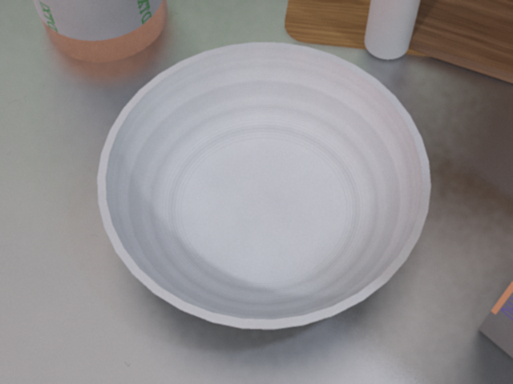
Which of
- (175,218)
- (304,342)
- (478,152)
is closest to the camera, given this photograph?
(304,342)

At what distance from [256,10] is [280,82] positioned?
0.062 meters

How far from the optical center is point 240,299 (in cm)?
27.8

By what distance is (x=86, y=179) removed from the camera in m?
0.316

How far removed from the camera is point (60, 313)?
287mm

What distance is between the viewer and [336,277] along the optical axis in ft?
0.924

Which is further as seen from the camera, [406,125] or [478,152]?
[478,152]

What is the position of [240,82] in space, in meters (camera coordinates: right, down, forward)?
(-0.007, -0.047, 0.316)

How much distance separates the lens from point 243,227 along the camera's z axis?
29.9 cm

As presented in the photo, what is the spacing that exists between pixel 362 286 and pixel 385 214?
0.038 meters

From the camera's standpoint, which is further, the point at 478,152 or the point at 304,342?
the point at 478,152

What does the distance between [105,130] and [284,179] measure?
0.083 m

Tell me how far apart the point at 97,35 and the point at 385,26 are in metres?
0.127

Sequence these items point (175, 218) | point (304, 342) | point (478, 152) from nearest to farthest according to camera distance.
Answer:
point (304, 342)
point (175, 218)
point (478, 152)

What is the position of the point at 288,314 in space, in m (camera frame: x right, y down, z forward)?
(0.011, 0.043, 0.265)

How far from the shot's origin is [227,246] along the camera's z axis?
295 mm

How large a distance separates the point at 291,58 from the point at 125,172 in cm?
8.3

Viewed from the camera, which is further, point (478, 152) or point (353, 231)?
point (478, 152)

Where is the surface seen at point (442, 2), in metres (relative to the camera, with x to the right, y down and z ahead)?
(0.088, -0.090, 0.354)

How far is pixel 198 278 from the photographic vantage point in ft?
0.930

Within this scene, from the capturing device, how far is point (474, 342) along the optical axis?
0.915 ft

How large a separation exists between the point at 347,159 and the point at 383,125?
2.2 centimetres

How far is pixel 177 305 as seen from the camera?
0.252 meters
